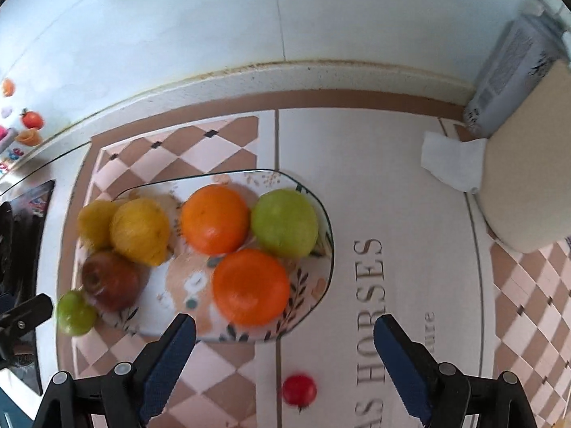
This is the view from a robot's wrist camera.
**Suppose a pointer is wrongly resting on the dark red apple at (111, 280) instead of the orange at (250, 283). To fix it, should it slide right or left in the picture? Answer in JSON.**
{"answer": "right"}

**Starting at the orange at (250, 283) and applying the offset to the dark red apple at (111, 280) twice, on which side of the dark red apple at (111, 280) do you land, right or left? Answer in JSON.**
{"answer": "left"}

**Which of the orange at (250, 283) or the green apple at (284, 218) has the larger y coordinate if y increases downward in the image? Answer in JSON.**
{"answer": "the orange"}

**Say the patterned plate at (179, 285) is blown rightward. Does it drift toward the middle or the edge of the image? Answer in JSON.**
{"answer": "the middle"}

